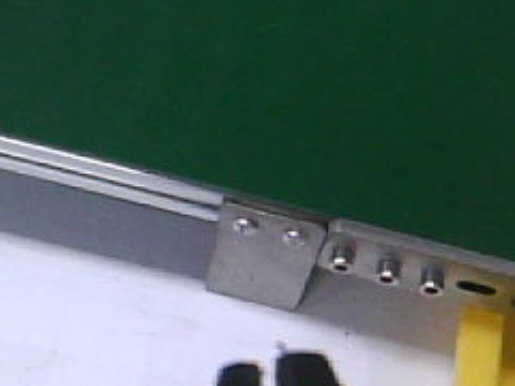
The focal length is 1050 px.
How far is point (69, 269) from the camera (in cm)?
37.6
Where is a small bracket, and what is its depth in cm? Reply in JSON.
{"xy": [262, 262], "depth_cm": 34.6}
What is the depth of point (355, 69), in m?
0.347
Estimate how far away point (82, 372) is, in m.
0.358
